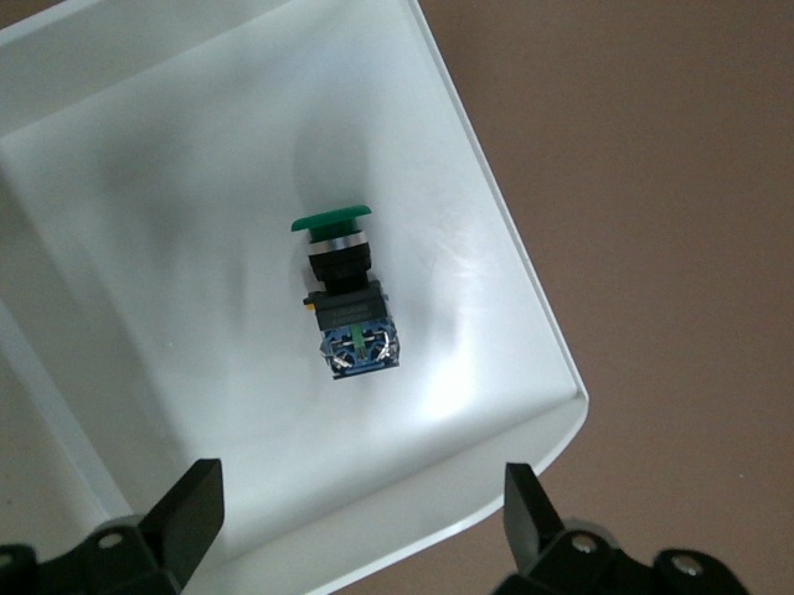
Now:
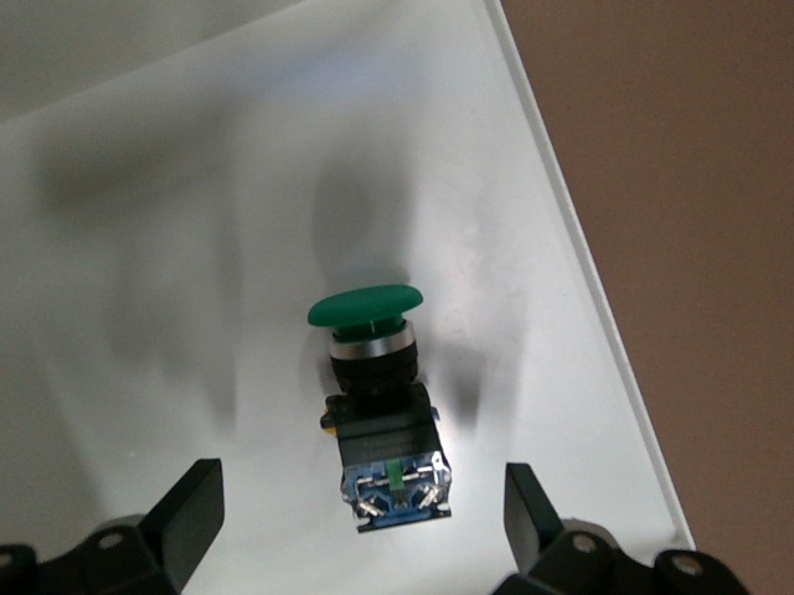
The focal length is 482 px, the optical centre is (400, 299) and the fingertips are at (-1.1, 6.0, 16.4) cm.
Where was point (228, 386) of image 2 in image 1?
[238, 287]
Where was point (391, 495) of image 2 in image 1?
[355, 351]
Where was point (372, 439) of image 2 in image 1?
[339, 310]
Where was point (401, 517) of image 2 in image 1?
[363, 367]
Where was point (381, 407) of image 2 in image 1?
[345, 288]
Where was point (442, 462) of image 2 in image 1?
[390, 325]
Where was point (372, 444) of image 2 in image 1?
[339, 313]
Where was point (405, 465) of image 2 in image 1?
[363, 329]
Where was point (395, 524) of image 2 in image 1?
[359, 373]
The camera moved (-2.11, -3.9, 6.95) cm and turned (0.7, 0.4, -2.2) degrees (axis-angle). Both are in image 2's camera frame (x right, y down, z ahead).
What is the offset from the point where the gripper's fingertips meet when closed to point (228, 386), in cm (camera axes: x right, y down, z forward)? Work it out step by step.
In image 1: (238, 287)
Lens distortion: small
With the camera's turn undone = (238, 287) rotated by (-0.7, -0.4, 2.2) degrees = (235, 287)
Parallax in y = 287 − 386 = -99 px
Pixels from centre = 287 − 299 = -12 px
Depth = (focal length × move down − pixels from centre × move ahead) ÷ parallax = (482 × (-3.9) − (-12) × 6.95) ÷ (-99) = (-1879.8 − (-83.4)) ÷ (-99) = -1796.4 ÷ (-99) = 18.1 cm
Right of the camera = (x − centre x) × depth ÷ focal length = (228 − 400) × 18.1 ÷ 482 = -6.5 cm
Down from the camera = (y − centre y) × depth ÷ focal length = (386 − 299) × 18.1 ÷ 482 = 3.3 cm
Offset = (right, down, depth) − fingertips = (-6.5, 3.3, 18.1) − (-1.1, 6.0, 16.4) = (-5.4, -2.7, 1.7) cm
Would the fingertips close on that exact spot? no
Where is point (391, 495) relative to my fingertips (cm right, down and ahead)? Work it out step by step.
In image 1: (355, 351)
Lens distortion: small
With the camera's turn undone = (355, 351) rotated by (-0.7, -0.4, 2.2) degrees = (349, 355)
Parallax in y = 355 − 495 = -140 px
Pixels from centre = 355 − 299 = 56 px
Depth = (focal length × move down − pixels from centre × move ahead) ÷ parallax = (482 × (-3.9) − 56 × 6.95) ÷ (-140) = (-1879.8 − 389.2) ÷ (-140) = -2269 ÷ (-140) = 16.2 cm
Right of the camera = (x − centre x) × depth ÷ focal length = (391 − 400) × 16.2 ÷ 482 = -0.3 cm
Down from the camera = (y − centre y) × depth ÷ focal length = (495 − 299) × 16.2 ÷ 482 = 6.6 cm
Offset = (right, down, depth) − fingertips = (-0.3, 6.6, 16.2) − (-1.1, 6.0, 16.4) = (0.8, 0.6, -0.2) cm
Would the fingertips close on that exact spot? yes
